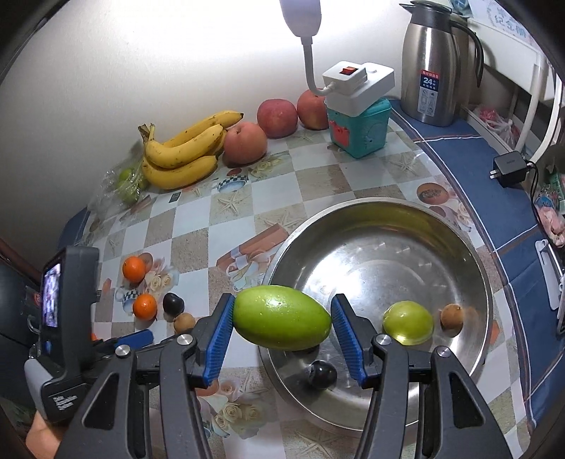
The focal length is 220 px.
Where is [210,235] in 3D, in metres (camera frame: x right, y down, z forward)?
(-0.095, -0.009, 0.281)

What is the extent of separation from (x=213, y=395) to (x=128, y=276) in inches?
8.01

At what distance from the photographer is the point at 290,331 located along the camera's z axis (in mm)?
100

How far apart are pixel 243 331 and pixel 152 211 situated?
13.42 inches

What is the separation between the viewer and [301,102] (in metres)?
0.323

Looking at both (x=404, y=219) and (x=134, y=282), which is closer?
(x=404, y=219)

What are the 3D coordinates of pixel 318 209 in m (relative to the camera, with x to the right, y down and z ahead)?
(0.045, -0.040, 0.262)

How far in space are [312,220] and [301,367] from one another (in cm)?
14.5

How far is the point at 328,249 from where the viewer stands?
230 mm

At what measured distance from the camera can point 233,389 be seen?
0.181m

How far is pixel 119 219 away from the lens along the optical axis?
0.374 m

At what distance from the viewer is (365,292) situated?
20.4 cm

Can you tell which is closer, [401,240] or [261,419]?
[261,419]

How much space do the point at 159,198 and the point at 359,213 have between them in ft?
1.153

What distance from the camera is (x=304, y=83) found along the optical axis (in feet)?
1.141

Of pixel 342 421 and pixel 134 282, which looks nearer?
pixel 342 421

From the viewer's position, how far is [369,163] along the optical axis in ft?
0.937

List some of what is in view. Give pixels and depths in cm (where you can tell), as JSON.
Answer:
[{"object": "black charger", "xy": [509, 168]}, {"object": "steel bowl", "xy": [353, 207], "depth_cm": 22.0}, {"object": "brown fruit", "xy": [452, 316], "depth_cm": 14.8}, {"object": "teal box", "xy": [360, 131], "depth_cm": 25.0}, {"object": "dark fruit", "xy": [321, 374], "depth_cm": 15.7}, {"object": "oval green fruit", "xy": [283, 318], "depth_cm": 10.1}]
